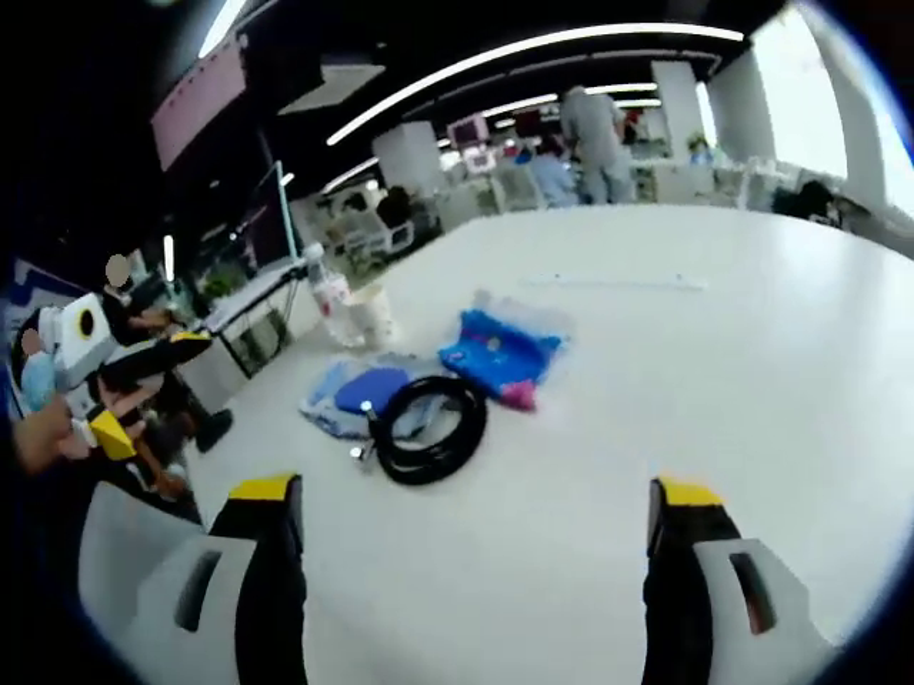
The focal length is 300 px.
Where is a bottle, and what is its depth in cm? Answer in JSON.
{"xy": [329, 284], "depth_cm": 41.6}
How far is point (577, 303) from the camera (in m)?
0.386
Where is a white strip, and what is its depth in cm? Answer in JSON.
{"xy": [340, 179], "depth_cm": 486.6}
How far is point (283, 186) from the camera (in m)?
0.496
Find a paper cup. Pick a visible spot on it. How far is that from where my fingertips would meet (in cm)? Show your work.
Where the fingertips would meet: pixel (496, 471), depth ≈ 12.8 cm
Paper cup: pixel (369, 307), depth ≈ 39.5 cm
Forward = object depth - fingertip depth = 39.5 - 12.8 = 26.7 cm
Right of the fingertips ≈ -15.1 cm
Down from the fingertips ≈ -11.1 cm
Total distance = √(forward² + right² + down²) = √(26.7² + (-15.1)² + (-11.1)²) = 32.6 cm
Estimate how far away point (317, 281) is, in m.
0.415
